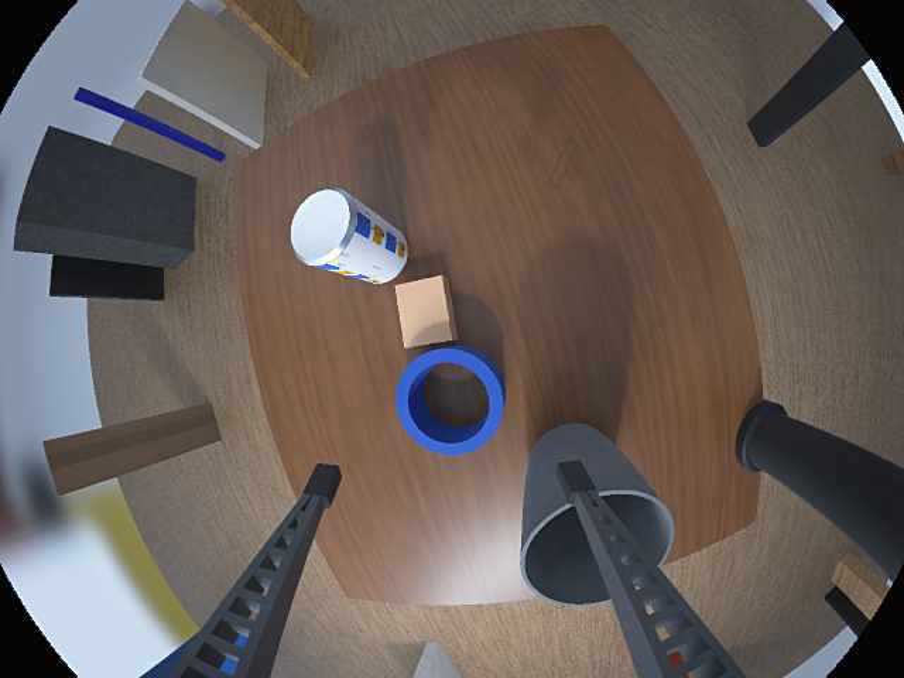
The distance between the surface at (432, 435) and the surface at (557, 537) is 0.15 meters.
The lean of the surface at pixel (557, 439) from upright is 4 degrees.
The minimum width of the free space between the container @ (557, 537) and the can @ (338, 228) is 0.22 meters.
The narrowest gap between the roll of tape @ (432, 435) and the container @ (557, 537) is 0.04 meters.
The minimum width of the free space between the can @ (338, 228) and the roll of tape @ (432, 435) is 0.09 meters.
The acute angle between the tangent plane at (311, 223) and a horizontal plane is 0 degrees.
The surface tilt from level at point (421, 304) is 0 degrees.
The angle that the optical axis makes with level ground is 78 degrees.
